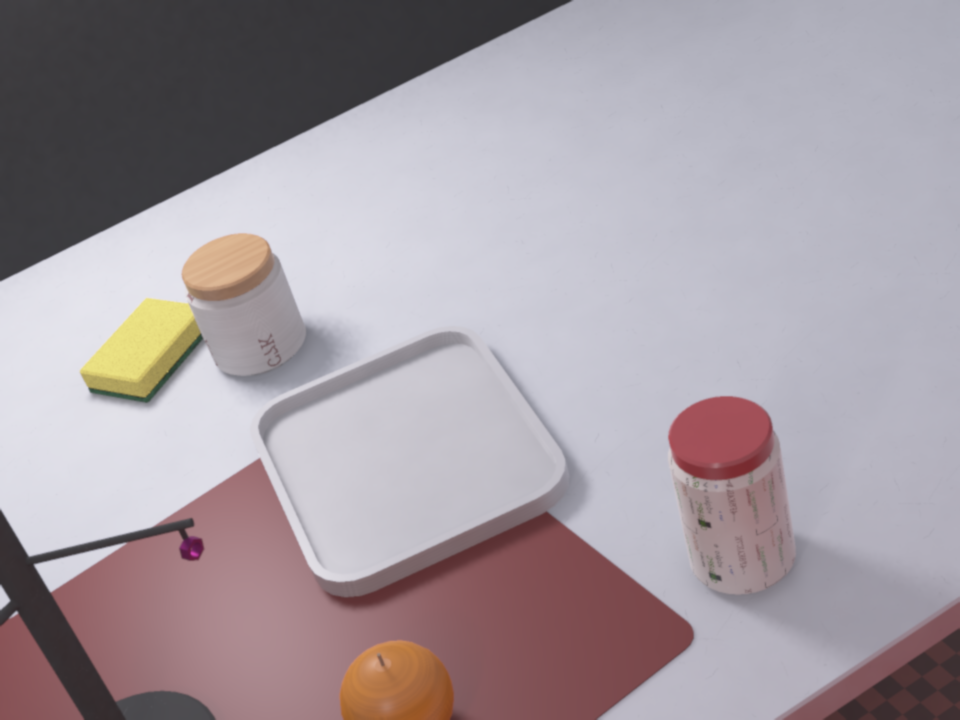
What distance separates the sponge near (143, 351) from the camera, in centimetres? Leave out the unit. 136.7
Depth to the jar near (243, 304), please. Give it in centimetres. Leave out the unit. 129.6
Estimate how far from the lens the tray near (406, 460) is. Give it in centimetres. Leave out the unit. 121.3
